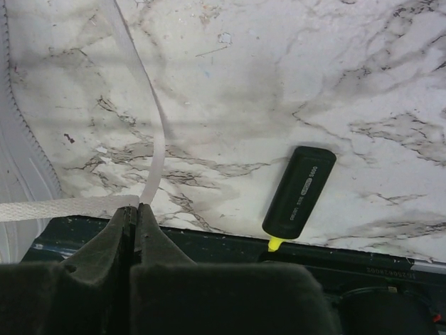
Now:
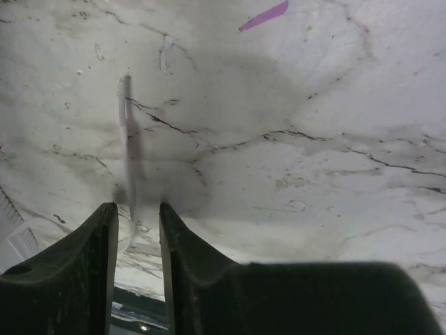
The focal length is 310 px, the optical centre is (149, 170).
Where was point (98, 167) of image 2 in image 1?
[82, 59]
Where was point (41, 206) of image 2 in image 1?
[53, 127]
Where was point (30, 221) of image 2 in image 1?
[48, 151]
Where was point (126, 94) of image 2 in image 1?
out of view
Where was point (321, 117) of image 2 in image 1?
out of view
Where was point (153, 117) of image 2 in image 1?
out of view
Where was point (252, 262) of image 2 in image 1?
[223, 129]
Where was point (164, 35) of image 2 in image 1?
out of view
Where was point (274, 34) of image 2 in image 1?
out of view
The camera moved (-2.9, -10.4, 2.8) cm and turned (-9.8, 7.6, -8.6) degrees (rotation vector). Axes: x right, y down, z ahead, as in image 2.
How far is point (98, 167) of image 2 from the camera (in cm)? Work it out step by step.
Match in image 1: (82, 59)
Lens distortion: small
Without the rotation = (82, 59) rotated by (9.8, -7.6, 8.6) degrees = (54, -24)
Shift in y = -24 - 167 = -191 px
Pixels from centre = -24 - 170 = -194 px
Depth = (focal length · move down - pixels from centre · move ahead) / shift = (310 · (-10.4) - (-194) · 2.8) / (-191) = (-3224 - (-543.2)) / (-191) = -2680.8 / (-191) = 14.0 cm
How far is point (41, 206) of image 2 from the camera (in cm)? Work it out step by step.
Match in image 1: (53, 127)
Lens distortion: small
Without the rotation = (53, 127) rotated by (9.8, -7.6, 8.6) degrees = (13, 49)
Shift in y = 49 - 206 = -157 px
Pixels from centre = 49 - 170 = -121 px
Depth = (focal length · move down - pixels from centre · move ahead) / shift = (310 · (-10.4) - (-121) · 2.8) / (-157) = (-3224 - (-338.8)) / (-157) = -2885.2 / (-157) = 18.4 cm
